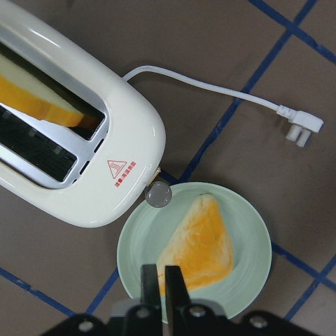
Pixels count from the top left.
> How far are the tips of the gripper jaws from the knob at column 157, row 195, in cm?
13.0 cm.
